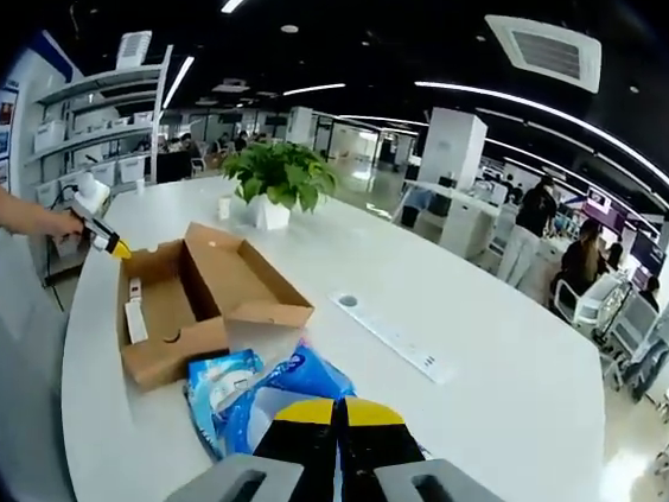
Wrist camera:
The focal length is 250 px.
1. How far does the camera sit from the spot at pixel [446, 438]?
25 cm
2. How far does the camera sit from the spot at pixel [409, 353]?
40 cm
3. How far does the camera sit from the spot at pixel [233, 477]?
4 cm
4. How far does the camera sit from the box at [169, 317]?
38 cm
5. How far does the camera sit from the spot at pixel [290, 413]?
8 cm
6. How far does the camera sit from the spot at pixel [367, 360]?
38 cm
